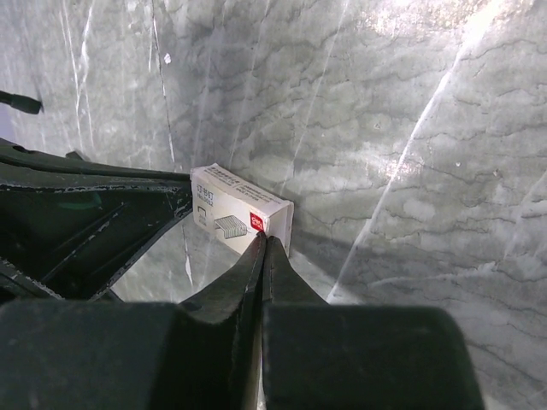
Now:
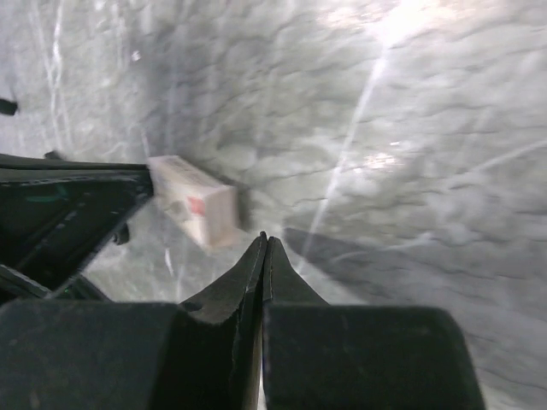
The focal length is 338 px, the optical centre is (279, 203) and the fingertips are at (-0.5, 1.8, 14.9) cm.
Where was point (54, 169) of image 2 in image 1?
[90, 174]
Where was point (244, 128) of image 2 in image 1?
[282, 138]
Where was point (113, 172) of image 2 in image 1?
[152, 182]
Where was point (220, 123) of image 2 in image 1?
[255, 132]
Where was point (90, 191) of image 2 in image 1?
[127, 201]
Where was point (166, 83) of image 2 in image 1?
[198, 87]
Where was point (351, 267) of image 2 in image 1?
[395, 293]
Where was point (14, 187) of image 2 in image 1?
[47, 193]
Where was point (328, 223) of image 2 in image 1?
[372, 244]
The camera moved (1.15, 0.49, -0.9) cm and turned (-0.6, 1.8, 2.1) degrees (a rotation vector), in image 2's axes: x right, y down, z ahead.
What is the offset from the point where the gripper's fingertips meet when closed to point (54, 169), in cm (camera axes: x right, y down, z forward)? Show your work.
Same point in image 1: (90, 174)
Lens distortion: too large to triangulate
Estimated depth ≈ 16.2 cm
Right of the camera ≈ -11.0 cm
Down from the camera ≈ -1.7 cm
From the fingertips = (right, down, depth) − fingertips = (-11.0, -1.7, 16.2) − (-0.5, 1.8, 14.9) = (-10.5, -3.5, 1.3) cm
Is that point where the fingertips would close? no
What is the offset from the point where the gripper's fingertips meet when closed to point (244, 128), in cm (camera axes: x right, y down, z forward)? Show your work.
Same point in image 1: (282, 138)
Lens distortion: small
With the camera's turn undone = (282, 138) rotated by (0.6, -1.8, -2.1) degrees = (269, 134)
Shift in x = 269 − 244 = 25 px
Pixels from centre = 269 − 279 = -10 px
Depth = (focal length × move right − pixels from centre × move ahead) ÷ shift = (338 × 1.15 − (-10) × (-0.9)) ÷ 25 = (388.7 − 9) ÷ 25 = 379.7 ÷ 25 = 15.2 cm
Right of the camera = (x − centre x) × depth ÷ focal length = (244 − 279) × 15.2 ÷ 338 = -1.6 cm
Down from the camera = (y − centre y) × depth ÷ focal length = (128 − 203) × 15.2 ÷ 338 = -3.4 cm
From the fingertips = (right, down, depth) − fingertips = (-1.6, -3.4, 15.2) − (-0.5, 1.8, 14.9) = (-1.1, -5.2, 0.3) cm
Is that point where the fingertips would close? no
